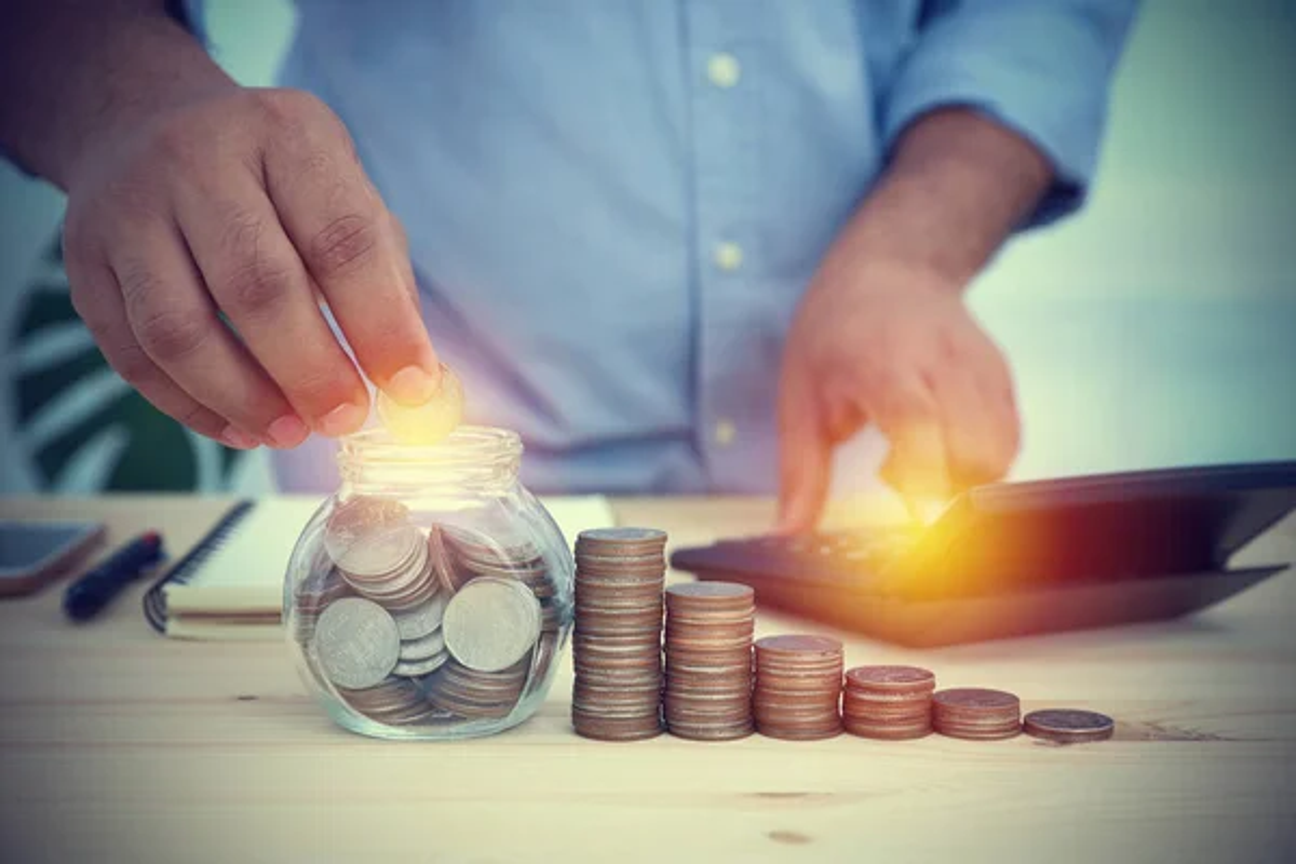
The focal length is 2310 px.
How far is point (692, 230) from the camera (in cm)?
93.9
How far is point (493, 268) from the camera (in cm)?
92.8
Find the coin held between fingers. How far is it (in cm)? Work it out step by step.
Pixel: (426, 413)
Edge pixels: (387, 428), (463, 396)
Apparent size = sqrt((463 - 387)**2 + (428 - 396)**2) = 82 px
True size ~ 2.0 cm
Depth = focal length * true size / apparent size = 2310 * 2.0 / 82 = 56.3 cm
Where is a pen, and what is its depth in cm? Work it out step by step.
Pixel: (111, 577)
Edge pixels: (65, 612), (160, 536)
Apparent size = sqrt((160 - 65)**2 + (612 - 536)**2) = 122 px
True size ~ 3.6 cm
Depth = focal length * true size / apparent size = 2310 * 3.6 / 122 = 68.2 cm
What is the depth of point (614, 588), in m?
0.554
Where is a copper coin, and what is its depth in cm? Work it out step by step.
Pixel: (1068, 726)
Edge pixels: (1022, 724), (1115, 726)
Apparent size = sqrt((1115 - 1022)**2 + (726 - 724)**2) = 93 px
True size ~ 2.2 cm
Depth = focal length * true size / apparent size = 2310 * 2.2 / 93 = 54.6 cm
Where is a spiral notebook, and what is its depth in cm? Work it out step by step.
Pixel: (258, 569)
Edge pixels: (145, 599), (603, 500)
Apparent size = sqrt((603 - 145)**2 + (599 - 500)**2) = 469 px
True size ~ 13.4 cm
Depth = focal length * true size / apparent size = 2310 * 13.4 / 469 = 66.0 cm
